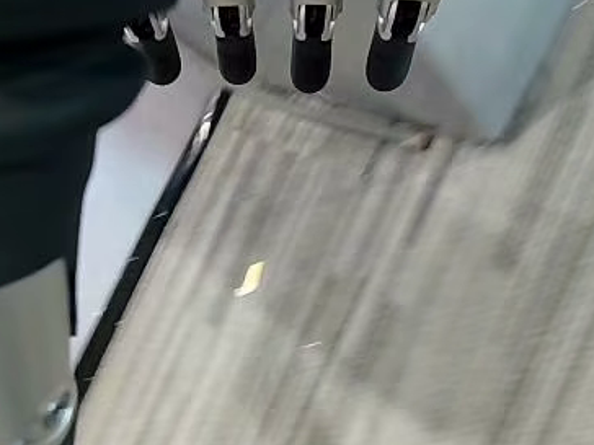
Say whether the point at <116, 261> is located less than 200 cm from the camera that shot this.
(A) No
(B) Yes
B
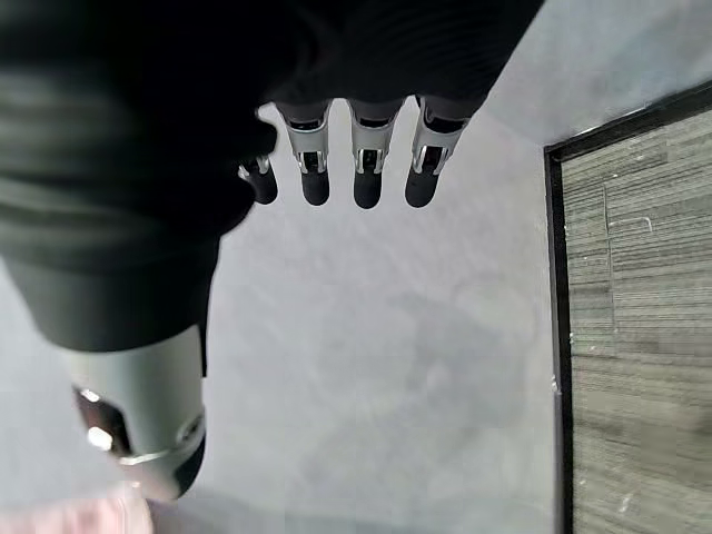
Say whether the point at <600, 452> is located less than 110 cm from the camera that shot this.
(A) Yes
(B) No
A
